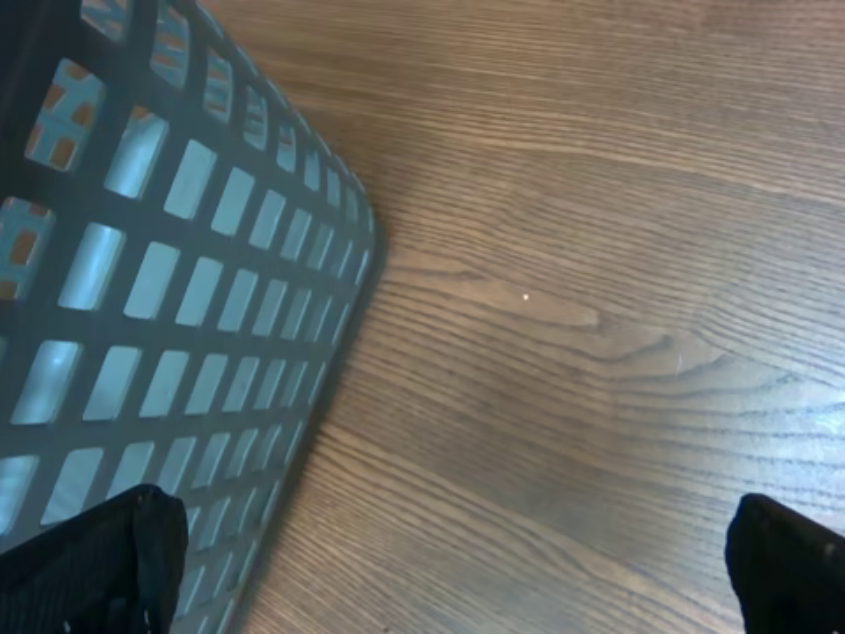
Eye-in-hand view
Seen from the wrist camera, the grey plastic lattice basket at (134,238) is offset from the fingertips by 3.8 in left.
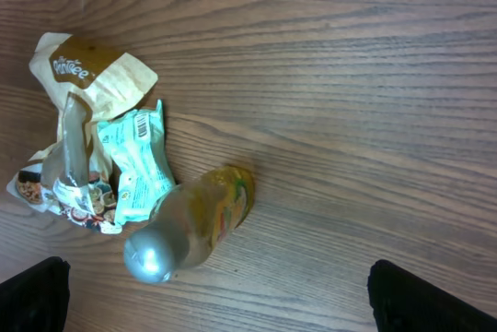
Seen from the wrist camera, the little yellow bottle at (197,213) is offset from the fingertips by 0.8 in left.
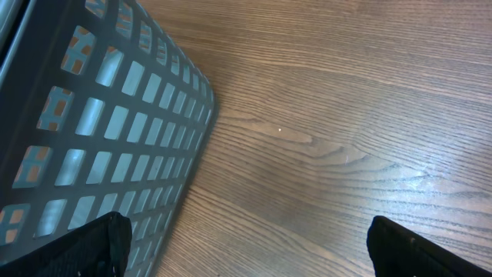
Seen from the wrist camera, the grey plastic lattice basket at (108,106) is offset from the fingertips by 3.8 in left.
